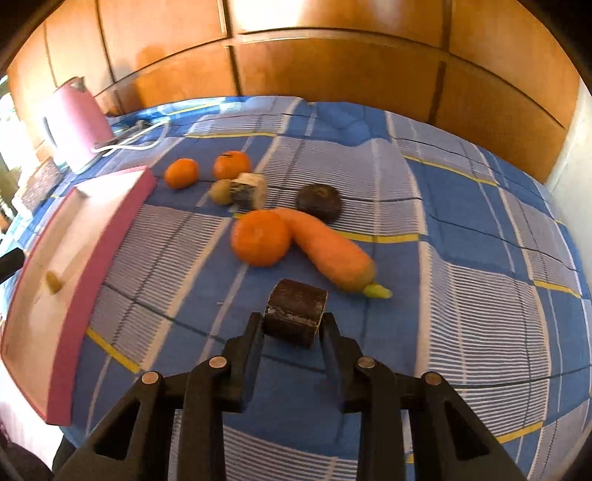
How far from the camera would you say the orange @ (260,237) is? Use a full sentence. The distance between the lens and the orange @ (260,237) is 15.0 cm.
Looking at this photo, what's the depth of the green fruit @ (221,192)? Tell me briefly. The green fruit @ (221,192) sits 19.9 cm from the camera.
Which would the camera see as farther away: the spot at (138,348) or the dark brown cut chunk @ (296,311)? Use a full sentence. Of the pair the spot at (138,348) and the dark brown cut chunk @ (296,311), the one farther out is the spot at (138,348).
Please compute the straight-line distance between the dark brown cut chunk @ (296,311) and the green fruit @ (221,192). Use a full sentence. The direct distance between the dark brown cut chunk @ (296,311) and the green fruit @ (221,192) works out to 14.3 cm.
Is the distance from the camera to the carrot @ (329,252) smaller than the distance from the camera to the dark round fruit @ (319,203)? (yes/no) yes
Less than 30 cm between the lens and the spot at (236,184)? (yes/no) yes
